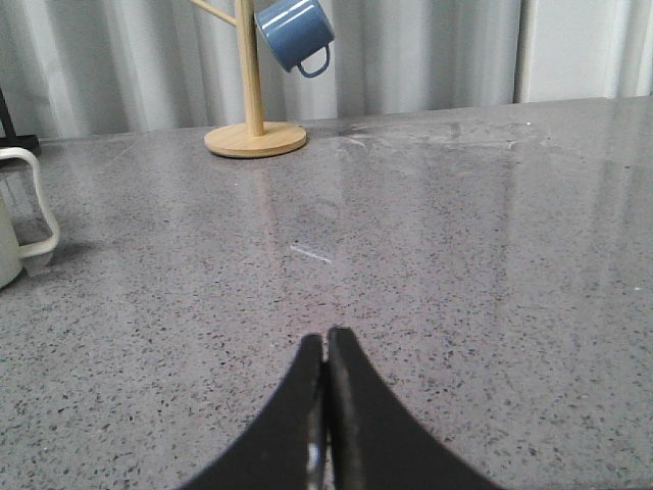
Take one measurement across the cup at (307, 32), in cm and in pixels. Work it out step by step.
Real size ≈ 6.9 cm
Endpoints: (273, 52), (328, 21)
Apparent size = √((328 − 273)² + (52 − 21)²) = 63 px
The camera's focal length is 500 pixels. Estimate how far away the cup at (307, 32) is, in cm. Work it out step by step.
Depth = focal length × real size ÷ apparent size = 500 × 6.9 ÷ 63 = 54.8 cm
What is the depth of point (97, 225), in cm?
41.7
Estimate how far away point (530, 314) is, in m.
0.263
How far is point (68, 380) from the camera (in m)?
0.242
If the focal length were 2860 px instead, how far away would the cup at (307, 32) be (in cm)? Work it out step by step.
Depth = focal length × real size ÷ apparent size = 2860 × 6.9 ÷ 63 = 313.2 cm
